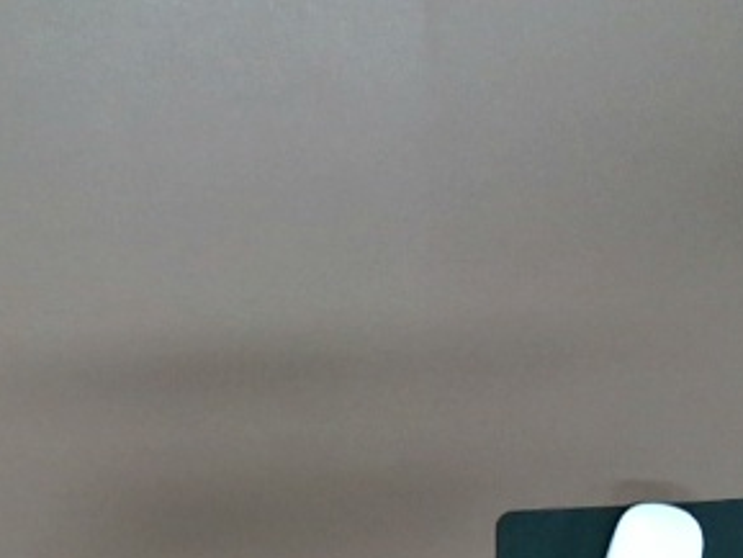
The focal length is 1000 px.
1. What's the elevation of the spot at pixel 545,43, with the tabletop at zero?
0.0 centimetres.
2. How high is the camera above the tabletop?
58.1 centimetres.
